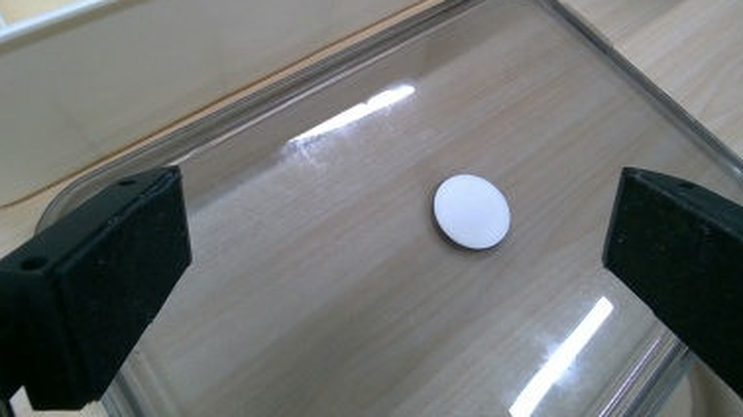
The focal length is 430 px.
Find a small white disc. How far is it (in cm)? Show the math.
Pixel: (472, 211)
Edges: (433, 212), (510, 212)
Size in the image = 510 - 433 = 77 px
Actual size ~ 3.6 cm
Distance = focal length * actual size / size in the image = 430 * 3.6 / 77 = 20.1 cm
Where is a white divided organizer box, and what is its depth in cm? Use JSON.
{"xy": [197, 71], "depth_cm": 16.9}
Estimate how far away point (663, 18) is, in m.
0.284
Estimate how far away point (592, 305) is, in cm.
18.5
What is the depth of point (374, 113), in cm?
21.0
